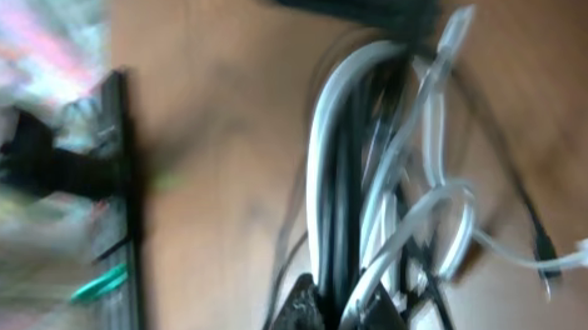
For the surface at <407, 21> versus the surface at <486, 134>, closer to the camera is the surface at <407, 21>.
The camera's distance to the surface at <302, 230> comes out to 36.0 cm.
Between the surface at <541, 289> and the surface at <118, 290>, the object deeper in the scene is the surface at <118, 290>.
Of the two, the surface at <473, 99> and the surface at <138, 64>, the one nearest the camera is the surface at <473, 99>.
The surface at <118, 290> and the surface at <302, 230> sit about 24.2 cm from each other.
